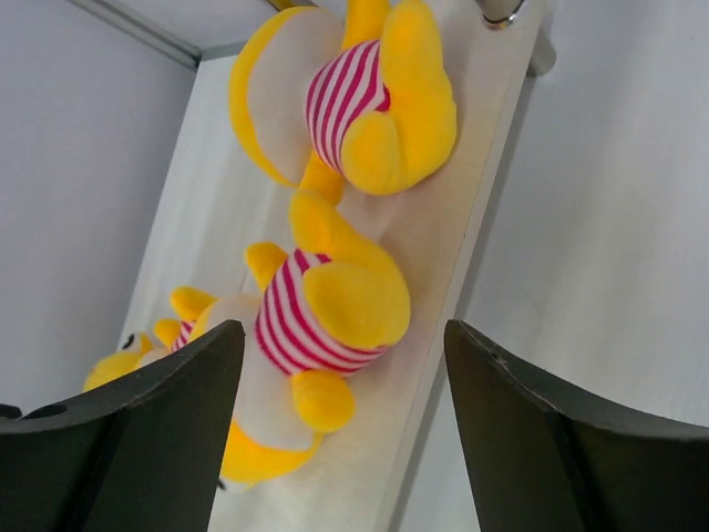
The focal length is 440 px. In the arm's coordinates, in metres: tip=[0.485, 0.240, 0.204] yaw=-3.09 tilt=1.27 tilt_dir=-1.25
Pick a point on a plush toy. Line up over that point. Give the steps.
Plush toy: pixel (334, 100)
Going straight down, the gripper lands at: (523, 364)
Error right in the picture ≈ -0.043 m
Error up in the picture ≈ 0.139 m
Picture right, in the arm's axes = (cos(yaw), sin(yaw)) = (cos(-3.09), sin(-3.09)) = (-0.999, -0.052)
Picture up, in the arm's axes = (-sin(yaw), cos(yaw)) = (0.052, -0.999)
Move = error right × picture right + error up × picture up = -0.043 × (-0.999, -0.052) + 0.139 × (0.052, -0.999) = (0.050, -0.137) m
Target = tip + move = (0.485, 0.240) + (0.050, -0.137) = (0.535, 0.103) m
Length of the move = √(0.050² + (-0.137)²) = 0.146 m
Already lined up (within 0.02 m)? 0.146 ≥ 0.02, so no
